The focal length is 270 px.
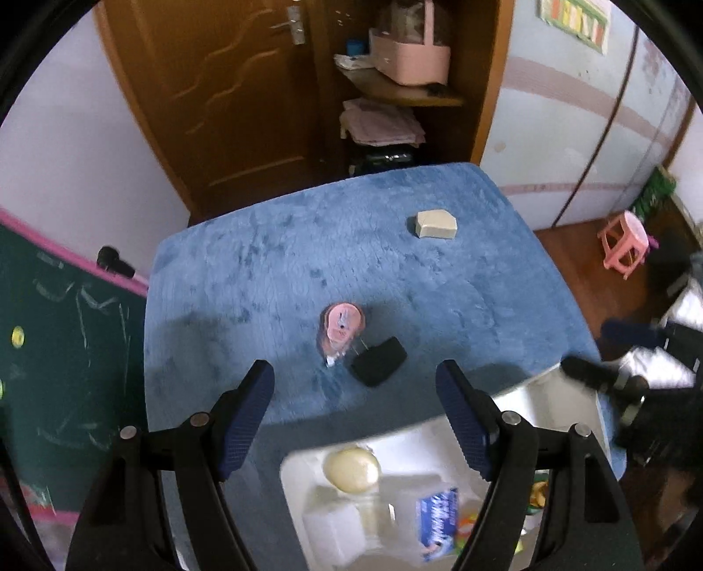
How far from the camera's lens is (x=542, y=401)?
0.25 m

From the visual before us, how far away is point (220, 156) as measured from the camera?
1.08 meters

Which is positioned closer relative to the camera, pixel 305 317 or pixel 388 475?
pixel 388 475

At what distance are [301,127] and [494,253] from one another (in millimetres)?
1114

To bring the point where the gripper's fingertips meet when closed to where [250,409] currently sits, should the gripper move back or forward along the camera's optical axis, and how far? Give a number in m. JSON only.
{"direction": "back", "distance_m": 0.043}

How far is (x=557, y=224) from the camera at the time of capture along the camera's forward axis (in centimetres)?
117.9

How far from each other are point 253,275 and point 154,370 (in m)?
0.21

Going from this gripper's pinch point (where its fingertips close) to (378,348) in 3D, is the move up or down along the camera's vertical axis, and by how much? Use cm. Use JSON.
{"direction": "down", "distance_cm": 2.3}

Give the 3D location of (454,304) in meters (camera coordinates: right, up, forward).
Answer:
(0.129, -0.013, 0.325)

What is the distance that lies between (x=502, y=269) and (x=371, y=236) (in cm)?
19.7

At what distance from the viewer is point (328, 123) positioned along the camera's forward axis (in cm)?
107.4

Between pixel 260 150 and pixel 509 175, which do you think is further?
pixel 260 150

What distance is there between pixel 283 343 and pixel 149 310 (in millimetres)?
250

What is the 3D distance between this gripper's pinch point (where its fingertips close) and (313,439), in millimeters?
183

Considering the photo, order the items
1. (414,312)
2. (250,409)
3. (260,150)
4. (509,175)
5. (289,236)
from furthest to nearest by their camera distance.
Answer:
(260,150)
(509,175)
(289,236)
(414,312)
(250,409)

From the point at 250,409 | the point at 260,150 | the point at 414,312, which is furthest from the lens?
the point at 260,150

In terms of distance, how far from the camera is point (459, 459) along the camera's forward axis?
9.37 inches

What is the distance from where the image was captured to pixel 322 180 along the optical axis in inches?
54.51

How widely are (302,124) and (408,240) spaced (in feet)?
3.42

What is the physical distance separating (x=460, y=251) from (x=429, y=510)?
326 mm

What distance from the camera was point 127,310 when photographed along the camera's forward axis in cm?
41.9

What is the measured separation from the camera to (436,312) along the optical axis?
321mm

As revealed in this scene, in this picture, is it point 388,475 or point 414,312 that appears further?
point 414,312

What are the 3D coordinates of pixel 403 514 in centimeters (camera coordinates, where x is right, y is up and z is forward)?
(4.7, -20.6, 18.7)

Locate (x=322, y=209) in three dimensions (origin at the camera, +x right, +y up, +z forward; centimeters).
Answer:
(-4.8, 13.3, 41.2)

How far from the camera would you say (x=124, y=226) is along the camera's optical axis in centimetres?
71.5

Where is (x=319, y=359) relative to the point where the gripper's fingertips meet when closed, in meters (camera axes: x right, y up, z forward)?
(-0.038, -0.041, 0.172)
